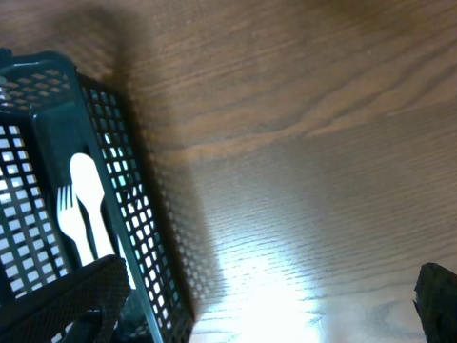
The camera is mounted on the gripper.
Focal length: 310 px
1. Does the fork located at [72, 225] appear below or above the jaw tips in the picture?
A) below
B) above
B)
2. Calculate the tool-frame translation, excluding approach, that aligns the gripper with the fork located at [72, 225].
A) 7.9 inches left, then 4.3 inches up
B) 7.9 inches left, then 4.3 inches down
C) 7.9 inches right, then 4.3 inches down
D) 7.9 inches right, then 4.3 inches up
B)
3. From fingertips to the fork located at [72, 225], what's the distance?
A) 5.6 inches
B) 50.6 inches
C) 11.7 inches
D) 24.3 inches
C)
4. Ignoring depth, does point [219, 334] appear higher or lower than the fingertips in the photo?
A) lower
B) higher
A)
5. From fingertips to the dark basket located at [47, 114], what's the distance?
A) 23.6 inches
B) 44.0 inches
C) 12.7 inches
C)
